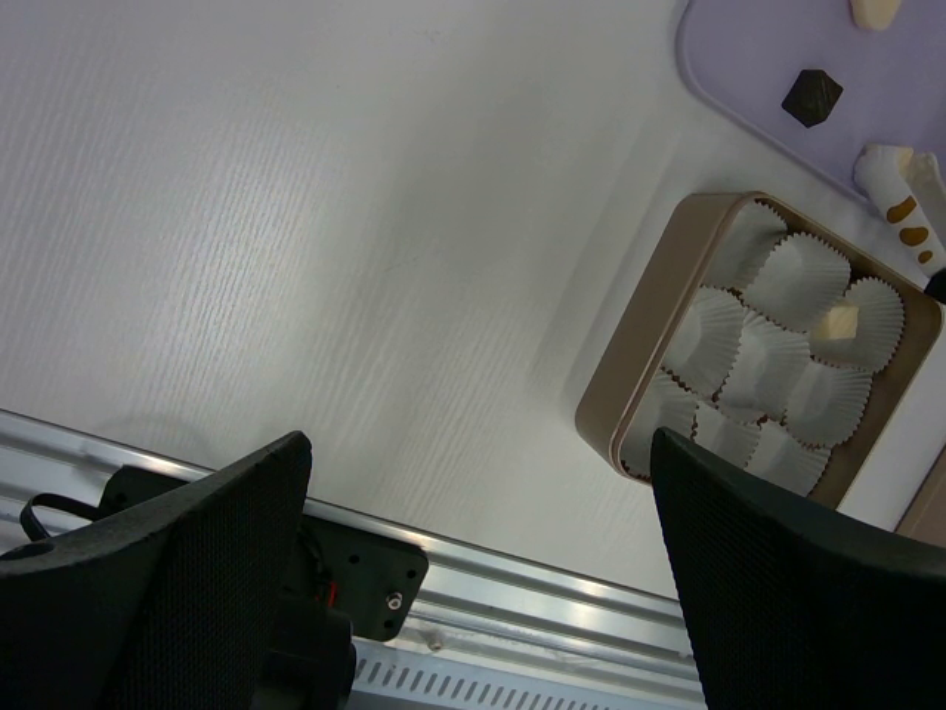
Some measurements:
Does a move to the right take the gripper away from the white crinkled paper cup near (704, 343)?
No

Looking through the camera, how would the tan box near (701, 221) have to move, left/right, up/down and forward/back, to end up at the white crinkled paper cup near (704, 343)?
Right by 1.8 centimetres / down by 7.2 centimetres / forward by 4.3 centimetres

